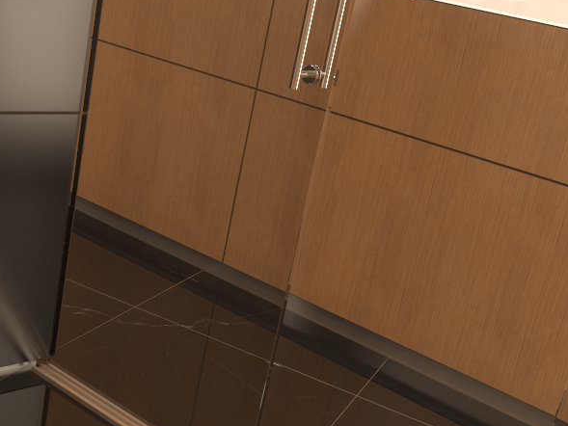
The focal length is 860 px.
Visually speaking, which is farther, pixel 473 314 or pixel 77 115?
pixel 473 314

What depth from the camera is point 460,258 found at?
334 centimetres

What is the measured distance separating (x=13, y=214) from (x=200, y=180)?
65cm

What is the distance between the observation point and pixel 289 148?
225 centimetres

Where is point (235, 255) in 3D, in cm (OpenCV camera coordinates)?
(-14, 12, 240)

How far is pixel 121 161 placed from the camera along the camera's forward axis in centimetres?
259

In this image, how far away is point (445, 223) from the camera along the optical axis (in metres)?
3.36

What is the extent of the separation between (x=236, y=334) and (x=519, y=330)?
1.30 metres

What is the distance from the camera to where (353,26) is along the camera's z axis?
3.45 m

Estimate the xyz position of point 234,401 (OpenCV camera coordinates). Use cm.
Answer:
(-14, 55, 248)

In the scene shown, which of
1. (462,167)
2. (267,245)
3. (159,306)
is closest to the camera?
(267,245)

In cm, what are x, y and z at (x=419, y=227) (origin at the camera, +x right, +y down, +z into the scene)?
(53, 6, 342)

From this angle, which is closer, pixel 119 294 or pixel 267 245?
pixel 267 245

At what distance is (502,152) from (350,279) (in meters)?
0.84

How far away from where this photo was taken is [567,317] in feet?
10.3

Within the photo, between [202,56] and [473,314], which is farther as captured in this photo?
[473,314]

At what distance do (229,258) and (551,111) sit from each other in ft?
4.46

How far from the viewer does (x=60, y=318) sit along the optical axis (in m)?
2.86

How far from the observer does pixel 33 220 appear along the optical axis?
8.82 ft

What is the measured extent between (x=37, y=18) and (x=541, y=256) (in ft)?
6.35

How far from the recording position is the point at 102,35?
256 cm

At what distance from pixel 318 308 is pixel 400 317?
0.43m

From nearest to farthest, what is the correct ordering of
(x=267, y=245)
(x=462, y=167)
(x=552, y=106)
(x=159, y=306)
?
(x=267, y=245), (x=159, y=306), (x=552, y=106), (x=462, y=167)
